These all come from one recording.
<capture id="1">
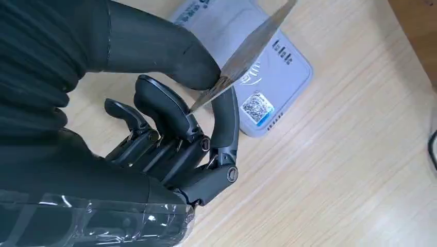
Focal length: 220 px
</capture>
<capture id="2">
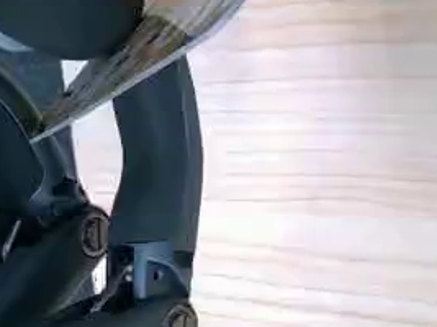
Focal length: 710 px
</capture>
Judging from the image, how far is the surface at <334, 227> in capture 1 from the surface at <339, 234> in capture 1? around 0.017 m
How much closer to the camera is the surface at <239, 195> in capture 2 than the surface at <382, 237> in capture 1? 0.071 m
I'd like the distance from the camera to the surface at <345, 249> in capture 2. around 0.235 m
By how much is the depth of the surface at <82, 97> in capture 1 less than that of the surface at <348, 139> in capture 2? 0.033 m
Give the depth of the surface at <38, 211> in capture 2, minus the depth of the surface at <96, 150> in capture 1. -0.068 m
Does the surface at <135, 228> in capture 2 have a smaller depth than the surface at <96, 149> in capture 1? yep
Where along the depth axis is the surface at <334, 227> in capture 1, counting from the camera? around 0.287 m
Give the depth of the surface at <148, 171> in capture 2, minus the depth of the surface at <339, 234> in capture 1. -0.164 m
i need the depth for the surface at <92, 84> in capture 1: around 0.194 m
